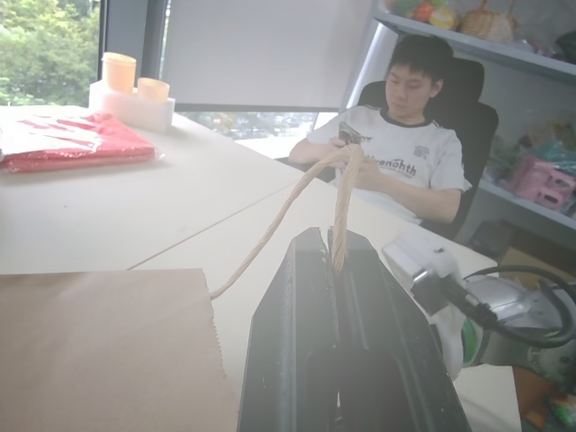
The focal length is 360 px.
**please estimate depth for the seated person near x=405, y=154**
1011 mm

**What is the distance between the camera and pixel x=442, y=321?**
229 mm

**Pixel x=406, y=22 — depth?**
1109 mm

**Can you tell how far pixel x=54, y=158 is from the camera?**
456 mm

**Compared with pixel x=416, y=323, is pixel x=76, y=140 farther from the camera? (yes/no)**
yes

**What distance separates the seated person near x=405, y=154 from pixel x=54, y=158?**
848 mm

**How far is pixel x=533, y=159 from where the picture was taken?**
1221 mm

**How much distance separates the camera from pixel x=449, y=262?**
225 mm

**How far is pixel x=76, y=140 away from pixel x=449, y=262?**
499 mm

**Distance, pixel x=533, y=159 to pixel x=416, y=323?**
1441 mm

